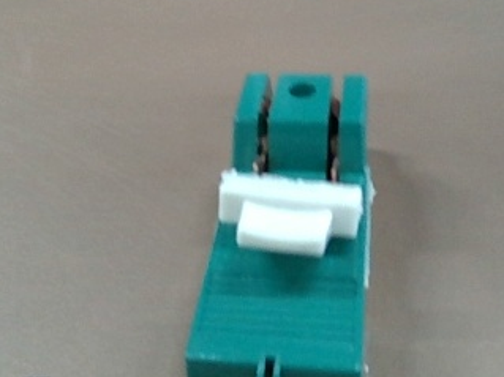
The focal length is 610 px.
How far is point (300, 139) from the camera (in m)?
0.189
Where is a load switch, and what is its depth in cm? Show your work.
Location: (288, 273)
Edges: (213, 247), (371, 253)
Apparent span = sqrt((371 - 213)^2 + (253 - 247)^2) = 158 px
Physical span: about 4.4 cm
Depth = focal length * physical span / apparent span = 610 * 4.4 / 158 = 17.0 cm
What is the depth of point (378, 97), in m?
0.276
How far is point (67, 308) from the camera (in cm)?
19.8
